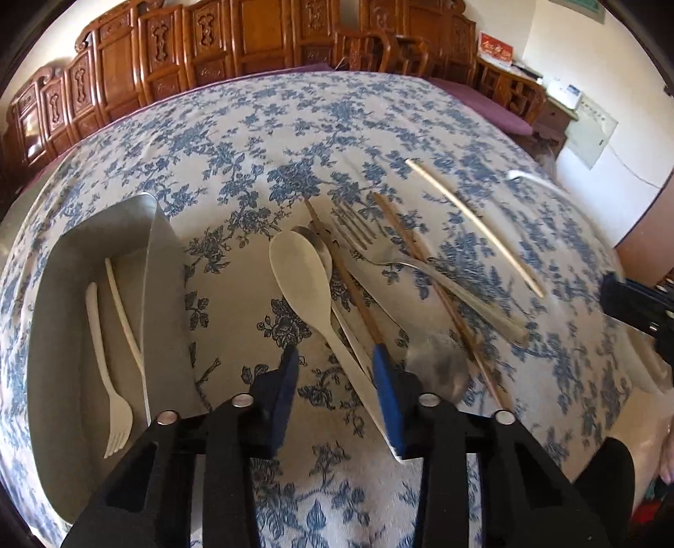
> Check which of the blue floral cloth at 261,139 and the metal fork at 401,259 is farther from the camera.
blue floral cloth
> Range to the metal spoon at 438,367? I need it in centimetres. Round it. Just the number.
14
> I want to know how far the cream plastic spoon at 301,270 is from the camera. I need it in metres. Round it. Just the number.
0.16
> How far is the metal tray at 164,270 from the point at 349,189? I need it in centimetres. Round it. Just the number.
16
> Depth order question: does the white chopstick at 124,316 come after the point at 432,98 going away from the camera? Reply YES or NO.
NO.
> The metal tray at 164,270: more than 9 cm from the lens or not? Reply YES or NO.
YES.
